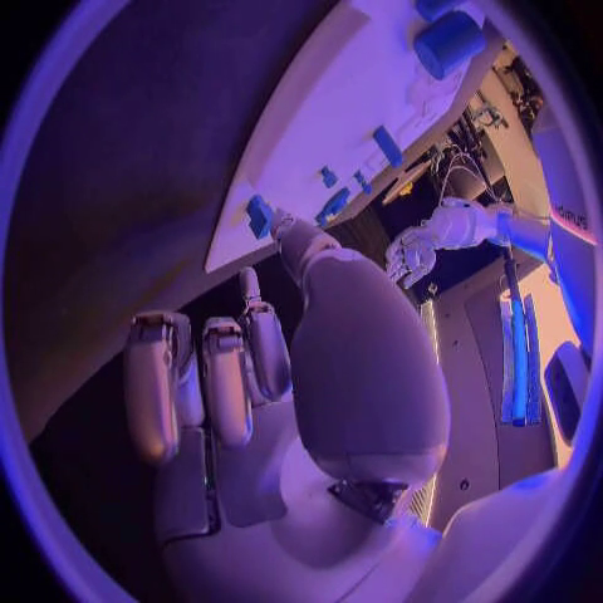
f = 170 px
distance camera to point 217,194:
11.1 cm.
closer: point 170,215 or point 143,294:
Point 170,215.
depth order point 225,172 vs point 254,204 - farther:
Point 254,204.
point 294,124 camera distance:
7.7 cm.
point 205,177 distance from lens:
9.1 cm.
